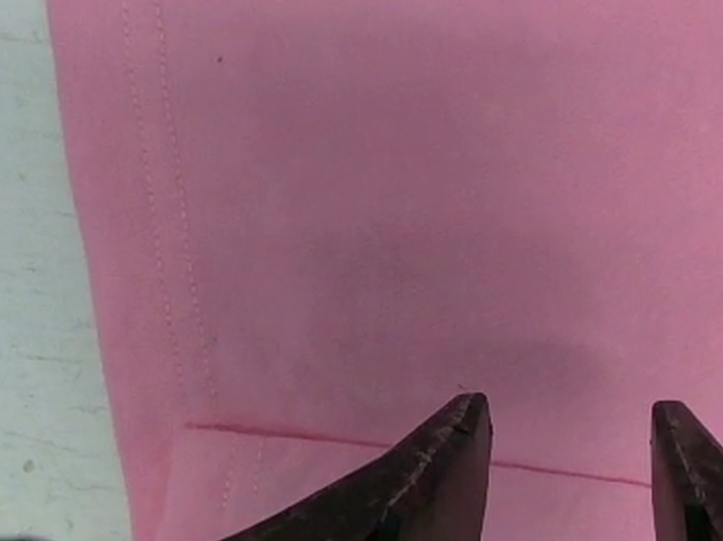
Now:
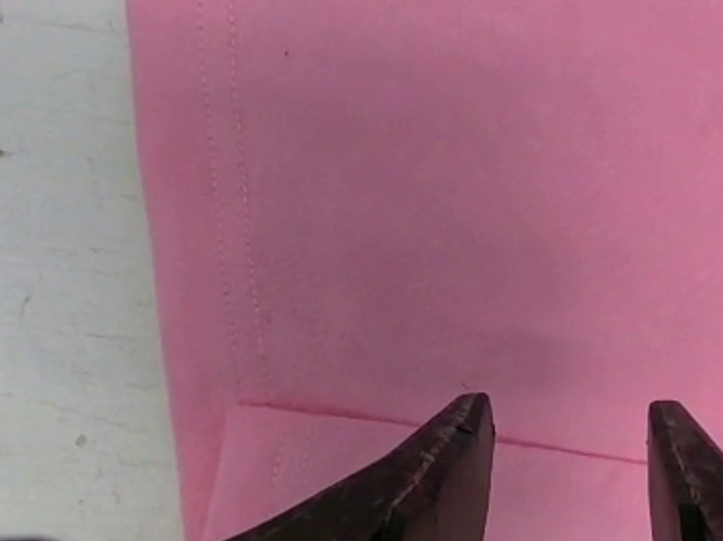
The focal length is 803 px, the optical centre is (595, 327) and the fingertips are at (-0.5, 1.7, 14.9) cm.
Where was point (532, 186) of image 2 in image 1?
[486, 193]
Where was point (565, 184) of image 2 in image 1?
[520, 190]
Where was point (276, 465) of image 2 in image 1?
[225, 490]
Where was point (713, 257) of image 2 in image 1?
[680, 263]
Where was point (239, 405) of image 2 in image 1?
[186, 428]
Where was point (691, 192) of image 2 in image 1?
[654, 195]
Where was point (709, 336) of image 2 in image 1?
[679, 346]
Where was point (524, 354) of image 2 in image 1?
[487, 371]
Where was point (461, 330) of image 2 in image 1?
[418, 347]
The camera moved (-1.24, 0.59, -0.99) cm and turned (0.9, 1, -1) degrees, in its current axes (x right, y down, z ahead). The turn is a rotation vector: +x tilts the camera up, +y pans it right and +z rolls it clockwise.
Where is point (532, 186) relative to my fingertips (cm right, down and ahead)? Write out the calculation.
Same point in image 1: (486, 193)
Lens distortion: small
With the camera's turn undone = (486, 193) rotated by (-0.9, -1, 1) degrees = (474, 204)
Parallax in x = 474 - 532 = -58 px
Pixels from centre = 474 - 595 = -121 px
Depth = (focal length * move right - pixels from centre * move ahead) / parallax = (803 * (-1.24) - (-121) * (-0.99)) / (-58) = (-995.72 - 119.79) / (-58) = -1115.51 / (-58) = 19.2 cm
Right of the camera = (x - centre x) * depth / focal length = (532 - 595) * 19.2 / 803 = -1.5 cm
Down from the camera = (y - centre y) * depth / focal length = (186 - 327) * 19.2 / 803 = -3.4 cm
Offset = (right, down, depth) - fingertips = (-1.5, -3.4, 19.2) - (-0.5, 1.7, 14.9) = (-1.0, -5.1, 4.3) cm
Would the fingertips close on that exact spot? no
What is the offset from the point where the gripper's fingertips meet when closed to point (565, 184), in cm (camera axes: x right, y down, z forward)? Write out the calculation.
Same point in image 1: (520, 190)
Lens distortion: small
With the camera's turn undone = (520, 190) rotated by (-0.9, -1, 1) degrees = (508, 201)
Parallax in x = 508 - 565 = -57 px
Pixels from centre = 508 - 595 = -87 px
Depth = (focal length * move right - pixels from centre * move ahead) / parallax = (803 * (-1.24) - (-87) * (-0.99)) / (-57) = (-995.72 - 86.13) / (-57) = -1081.85 / (-57) = 19.0 cm
Right of the camera = (x - centre x) * depth / focal length = (565 - 595) * 19.0 / 803 = -0.7 cm
Down from the camera = (y - centre y) * depth / focal length = (184 - 327) * 19.0 / 803 = -3.4 cm
Offset = (right, down, depth) - fingertips = (-0.7, -3.4, 19.0) - (-0.5, 1.7, 14.9) = (-0.2, -5.1, 4.1) cm
Would the fingertips close on that exact spot? no
